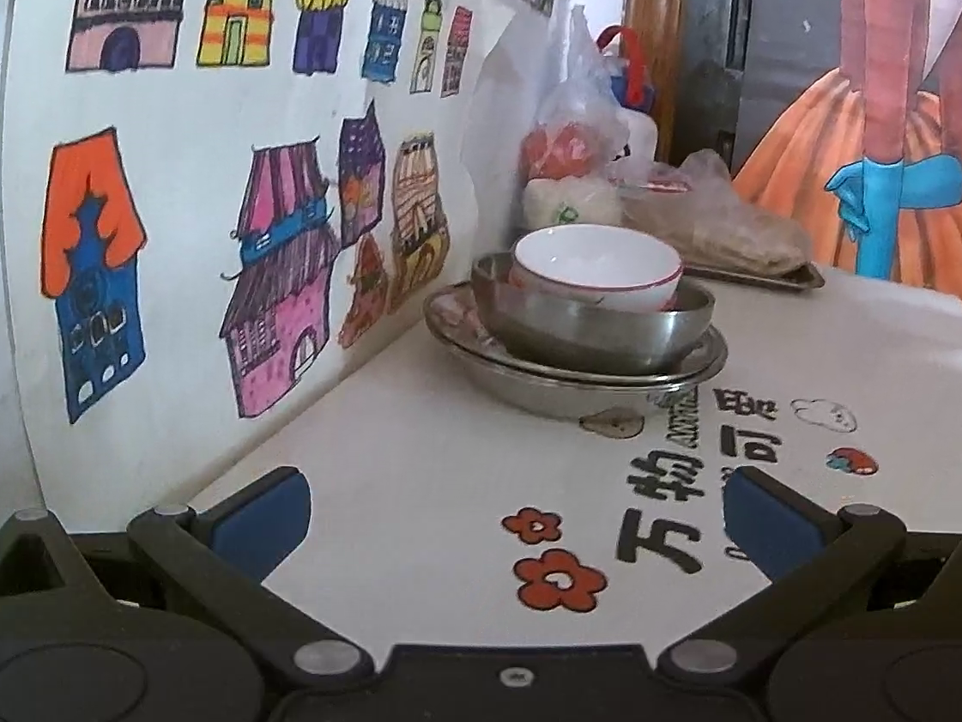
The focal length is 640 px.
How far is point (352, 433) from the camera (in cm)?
27.1
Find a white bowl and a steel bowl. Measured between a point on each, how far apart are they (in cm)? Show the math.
White bowl: at (607, 266), depth ≈ 31.9 cm
Steel bowl: at (541, 328), depth ≈ 28.7 cm
Gap across the image ≈ 4.6 cm
Depth gap = 31.9 - 28.7 = 3.2 cm
Distance = √(gap across the image² + depth gap²) = √(4.6² + 3.2²) = 5.6 cm
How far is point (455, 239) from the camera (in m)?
0.44
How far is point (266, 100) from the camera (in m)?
0.22
